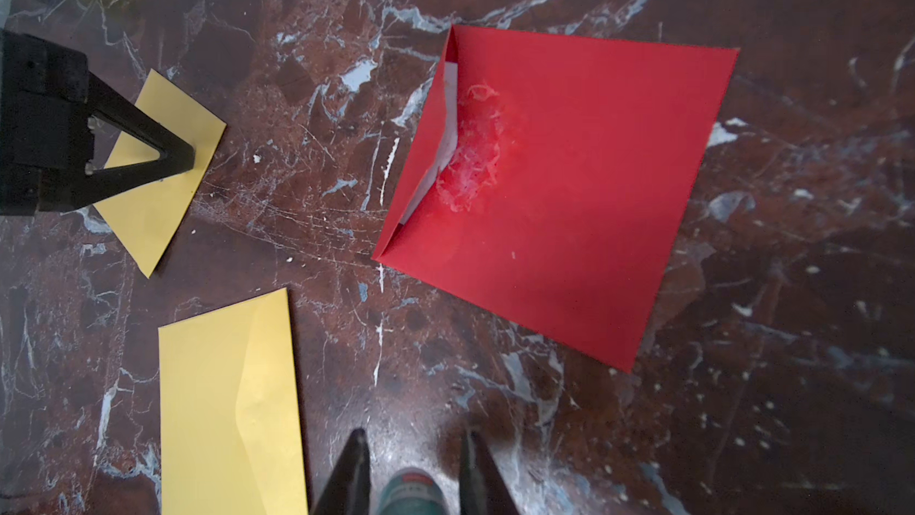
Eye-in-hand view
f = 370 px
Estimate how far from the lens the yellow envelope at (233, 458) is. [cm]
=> 19.3 centimeters
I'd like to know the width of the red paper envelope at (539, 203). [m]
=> 0.109 meters
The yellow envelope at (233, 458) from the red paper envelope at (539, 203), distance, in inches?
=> 7.6 inches
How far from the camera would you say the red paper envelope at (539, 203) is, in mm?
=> 146 millimeters
